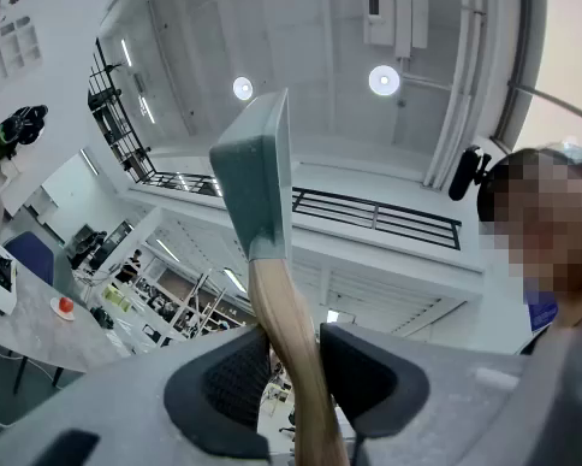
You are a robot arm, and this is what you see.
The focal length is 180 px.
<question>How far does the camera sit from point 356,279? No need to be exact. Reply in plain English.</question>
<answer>Roughly 2.7 m from the viewpoint.</answer>
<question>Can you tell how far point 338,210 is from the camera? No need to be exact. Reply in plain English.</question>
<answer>About 2.8 m.</answer>
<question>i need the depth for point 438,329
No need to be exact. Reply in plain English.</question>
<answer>It's roughly 2.3 m from the lens.</answer>
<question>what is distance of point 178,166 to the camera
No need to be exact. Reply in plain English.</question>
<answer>Estimated at 7.1 m.</answer>
